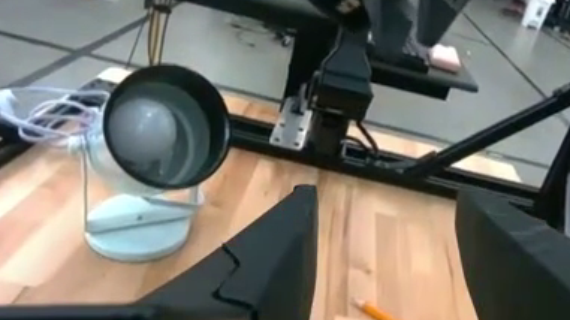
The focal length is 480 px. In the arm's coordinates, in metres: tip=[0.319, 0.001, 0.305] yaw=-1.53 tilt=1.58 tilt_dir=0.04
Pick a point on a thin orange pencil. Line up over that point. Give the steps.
Thin orange pencil: pixel (368, 310)
Going straight down, the gripper lands: below the picture
Error right in the picture: about 0.092 m
Error up in the picture: about 0.320 m
Picture right, in the arm's axes = (cos(yaw), sin(yaw)) = (cos(-1.53), sin(-1.53)) = (0.041, -0.999)
Picture up, in the arm's axes = (-sin(yaw), cos(yaw)) = (0.999, 0.041)
Move = error right * picture right + error up * picture up = 0.092 * (0.041, -0.999) + 0.320 * (0.999, 0.041) = (0.323, -0.079) m
Goal = tip + move = (0.319, 0.001) + (0.323, -0.079) = (0.642, -0.078) m
Distance to move = sqrt(0.323^2 + (-0.079)^2) = 0.333 m
Lined up to begin with (within 0.02 m)? 0.333 >= 0.02, so no
